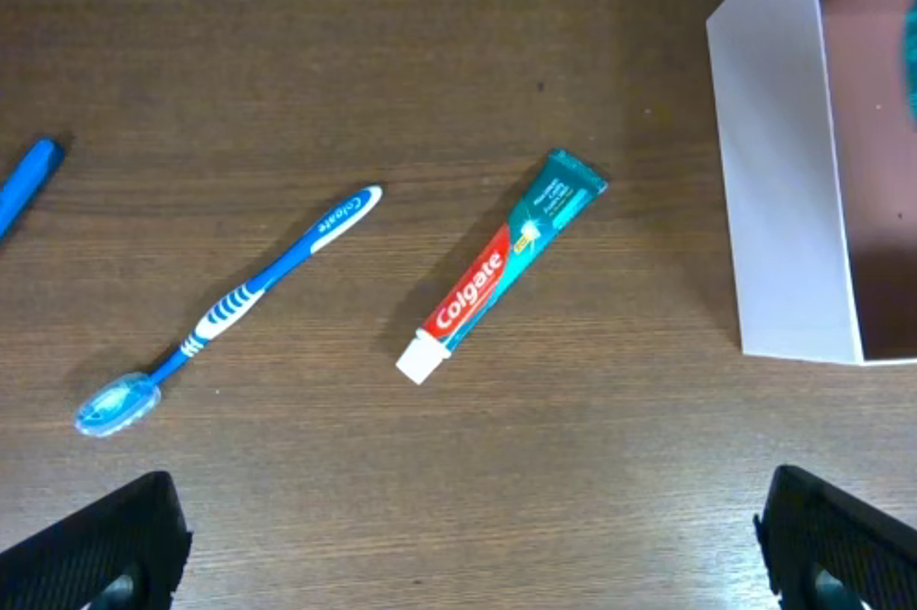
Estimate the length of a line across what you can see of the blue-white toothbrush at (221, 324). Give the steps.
True size ≈ 17.9 cm
Endpoints: (84, 432), (376, 205)
Apparent size = √((376 − 84)² + (432 − 205)²) = 370 px
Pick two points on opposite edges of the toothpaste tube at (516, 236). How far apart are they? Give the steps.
True size ≈ 14.4 cm
Endpoints: (398, 365), (584, 164)
Apparent size = √((584 − 398)² + (365 − 164)²) = 274 px
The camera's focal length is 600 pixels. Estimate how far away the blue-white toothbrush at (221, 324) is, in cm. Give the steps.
Depth = focal length × true size / apparent size = 600 × 17.9 / 370 = 29.0 cm
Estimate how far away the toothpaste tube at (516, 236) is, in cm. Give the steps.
Depth = focal length × true size / apparent size = 600 × 14.4 / 274 = 31.5 cm
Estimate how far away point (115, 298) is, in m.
0.307
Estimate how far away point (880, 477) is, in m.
0.330
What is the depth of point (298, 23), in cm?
32.3
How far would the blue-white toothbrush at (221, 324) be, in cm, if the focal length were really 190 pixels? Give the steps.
Depth = focal length × true size / apparent size = 190 × 17.9 / 370 = 9.2 cm
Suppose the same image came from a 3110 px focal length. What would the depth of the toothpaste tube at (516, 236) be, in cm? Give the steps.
Depth = focal length × true size / apparent size = 3110 × 14.4 / 274 = 163.4 cm
